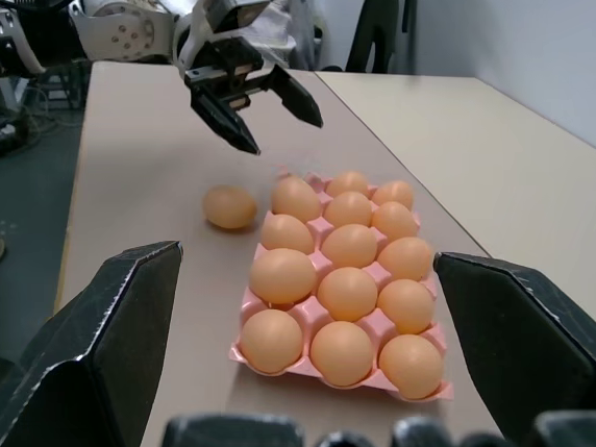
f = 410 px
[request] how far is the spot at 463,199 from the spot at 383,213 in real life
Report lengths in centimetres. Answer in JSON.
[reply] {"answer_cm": 16.9}
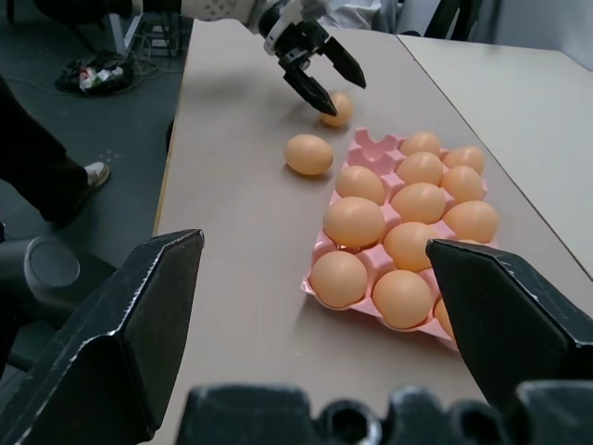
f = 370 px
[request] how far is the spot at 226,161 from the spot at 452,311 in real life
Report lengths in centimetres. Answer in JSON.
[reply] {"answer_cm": 31.6}
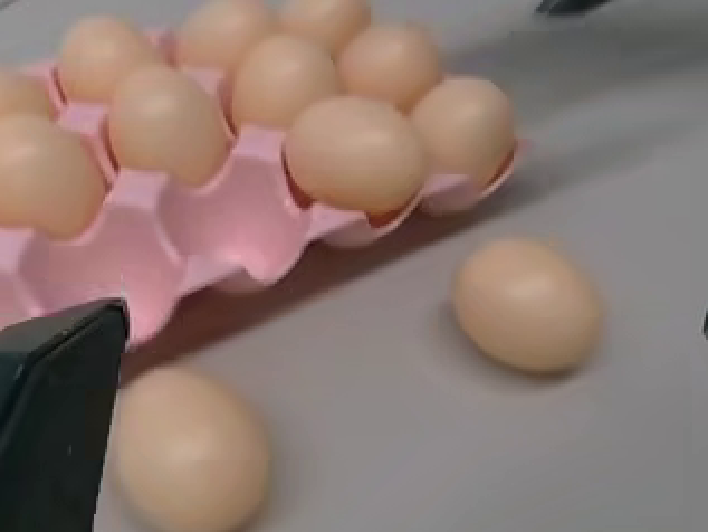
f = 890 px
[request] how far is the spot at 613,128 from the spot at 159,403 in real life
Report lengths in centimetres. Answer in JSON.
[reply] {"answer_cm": 24.2}
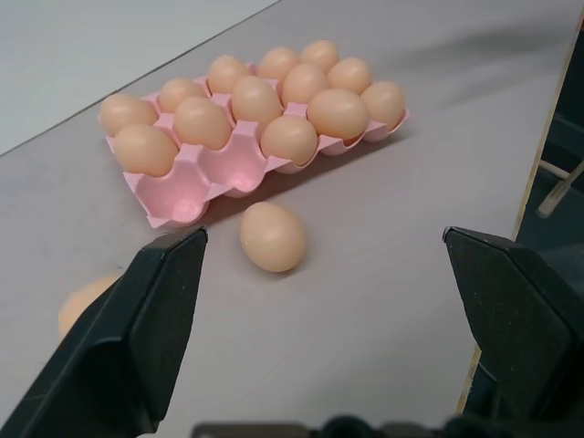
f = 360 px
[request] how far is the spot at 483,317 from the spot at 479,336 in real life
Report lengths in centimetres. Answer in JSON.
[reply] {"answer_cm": 0.5}
